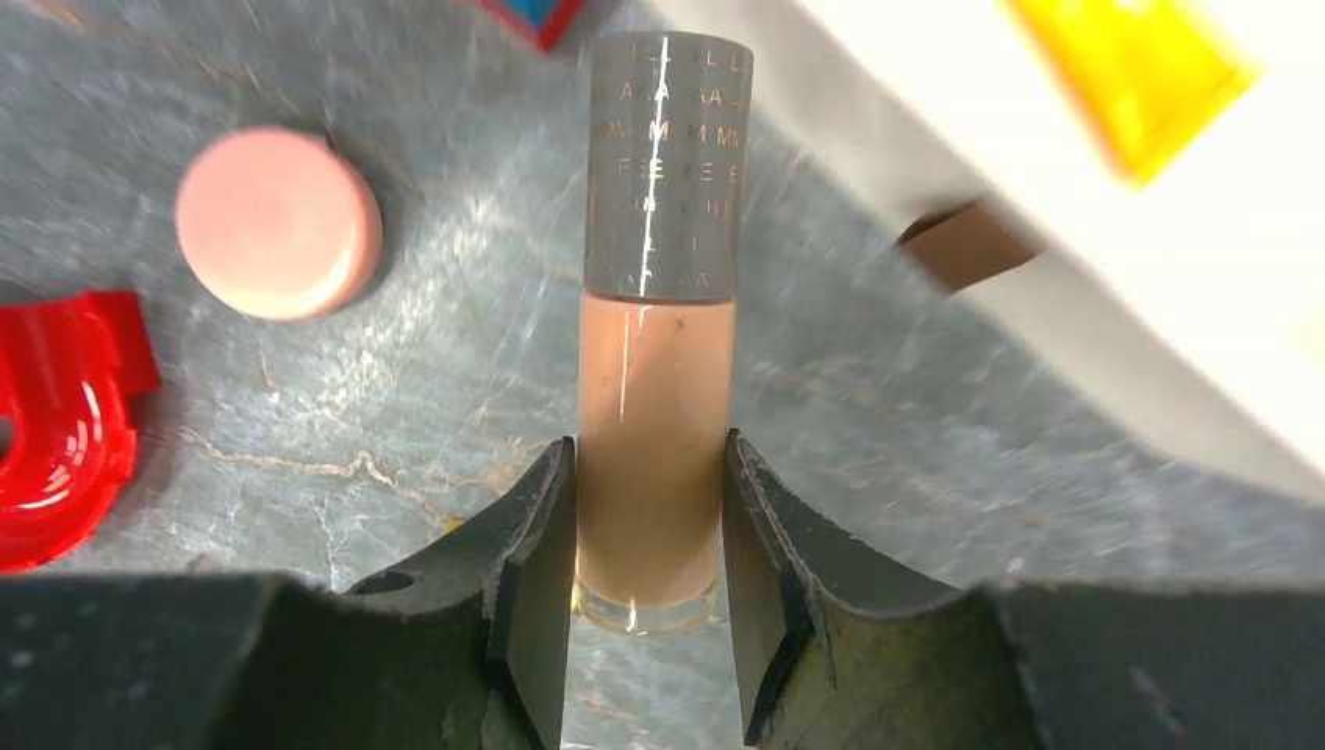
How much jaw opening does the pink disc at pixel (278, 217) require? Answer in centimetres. About 5.6 cm, judging by the image.
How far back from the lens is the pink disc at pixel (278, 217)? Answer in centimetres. Depth: 19.5 cm.
